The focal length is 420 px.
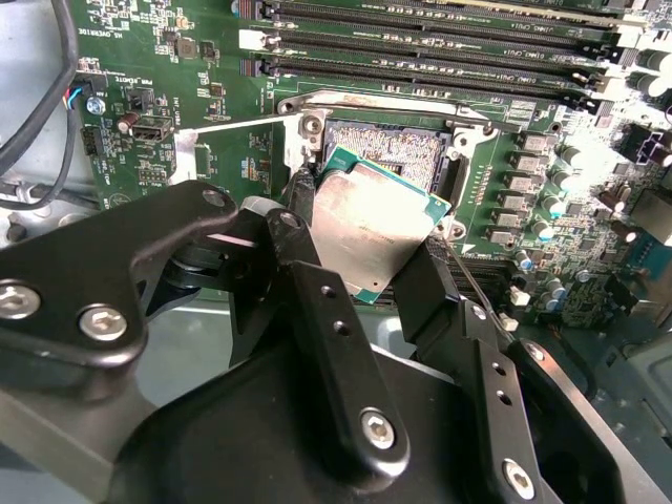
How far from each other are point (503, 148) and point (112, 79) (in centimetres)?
18.3

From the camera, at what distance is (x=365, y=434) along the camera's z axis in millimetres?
62

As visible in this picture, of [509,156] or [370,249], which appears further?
[509,156]

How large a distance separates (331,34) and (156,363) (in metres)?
0.177

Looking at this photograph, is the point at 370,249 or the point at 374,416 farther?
the point at 370,249

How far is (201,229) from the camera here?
0.098m

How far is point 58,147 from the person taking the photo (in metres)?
0.214

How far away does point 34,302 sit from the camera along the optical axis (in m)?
0.061

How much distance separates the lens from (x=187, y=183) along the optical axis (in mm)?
106

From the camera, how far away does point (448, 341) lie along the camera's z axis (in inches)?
4.35

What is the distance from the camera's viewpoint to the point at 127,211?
0.288ft

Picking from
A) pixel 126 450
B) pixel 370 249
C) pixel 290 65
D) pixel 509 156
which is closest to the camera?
pixel 126 450

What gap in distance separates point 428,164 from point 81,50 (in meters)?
0.163

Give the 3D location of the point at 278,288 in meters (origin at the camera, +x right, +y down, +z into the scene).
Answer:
(-0.013, 0.009, 0.097)

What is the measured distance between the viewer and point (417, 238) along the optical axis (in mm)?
146

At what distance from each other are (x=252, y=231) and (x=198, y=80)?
10.3cm

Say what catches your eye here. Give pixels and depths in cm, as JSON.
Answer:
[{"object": "socket", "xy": [393, 156], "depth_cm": 20.0}, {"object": "chip", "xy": [368, 231], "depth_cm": 14.5}]

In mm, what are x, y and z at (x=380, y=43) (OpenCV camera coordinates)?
(19, -87, 173)
